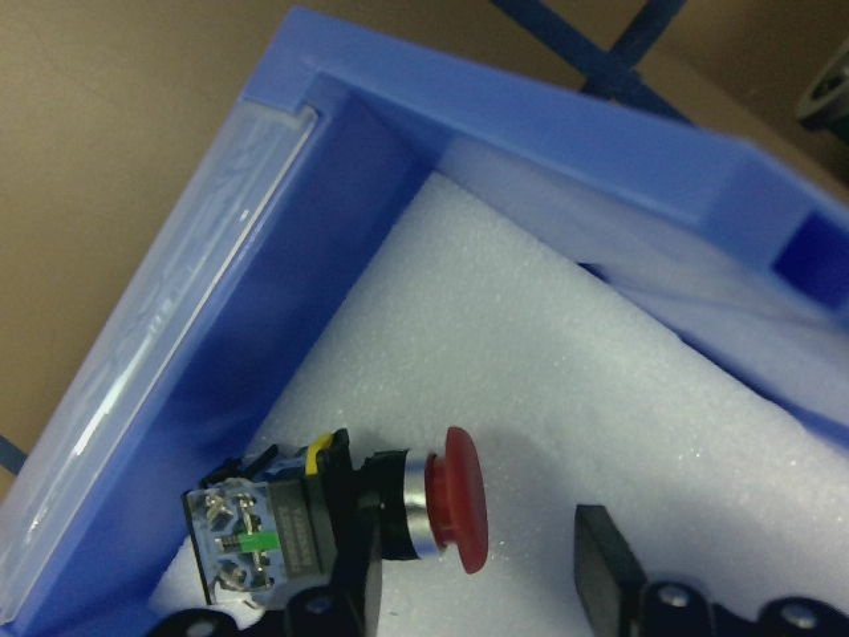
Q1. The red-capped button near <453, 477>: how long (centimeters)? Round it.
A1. Approx. 3 centimeters

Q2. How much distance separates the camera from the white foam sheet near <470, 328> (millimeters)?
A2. Approx. 186 millimeters

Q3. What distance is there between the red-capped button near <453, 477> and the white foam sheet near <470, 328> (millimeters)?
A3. Approx. 47 millimeters

